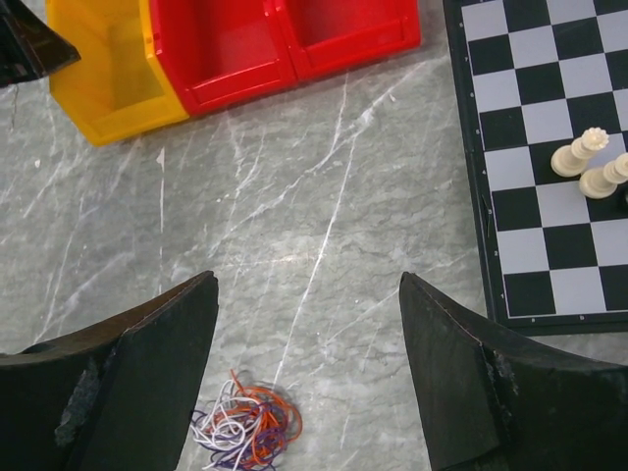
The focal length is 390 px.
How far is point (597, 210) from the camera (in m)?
0.31
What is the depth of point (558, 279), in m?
0.31
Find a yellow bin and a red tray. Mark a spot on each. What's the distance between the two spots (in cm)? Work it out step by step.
Yellow bin: pixel (116, 93), depth ≈ 45.9 cm
Red tray: pixel (221, 51), depth ≈ 43.3 cm
Difference across the image ≈ 13.8 cm
Depth difference = 45.9 - 43.3 = 2.6 cm
Total distance = √(difference across the image² + depth difference²) = √(13.8² + 2.6²) = 14.0 cm
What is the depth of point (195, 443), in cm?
36.7
